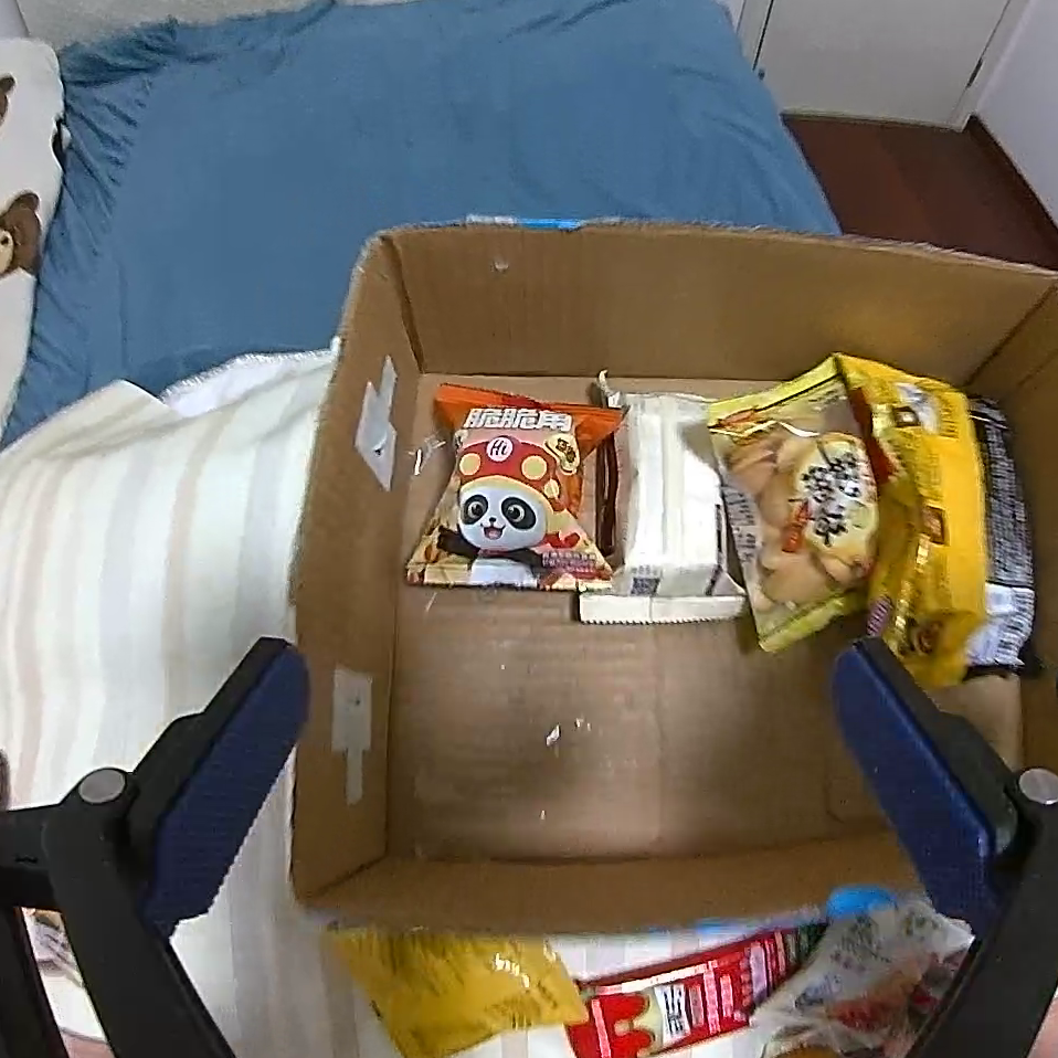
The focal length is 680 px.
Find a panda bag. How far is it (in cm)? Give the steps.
Pixel: (503, 522)
Opposite edges: (508, 585), (520, 396)
Size in pixels = √((520 − 508)² + (585 − 396)²) = 189 px
Physical size ≈ 8.5 cm
Depth = focal length × physical size / size in pixels = 680 × 8.5 / 189 = 30.6 cm
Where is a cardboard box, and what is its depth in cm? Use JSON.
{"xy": [503, 761], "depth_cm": 27.2}
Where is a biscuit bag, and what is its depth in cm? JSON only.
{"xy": [803, 462], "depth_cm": 28.6}
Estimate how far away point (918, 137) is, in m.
1.786
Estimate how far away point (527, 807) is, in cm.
26.4
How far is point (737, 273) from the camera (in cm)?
28.4
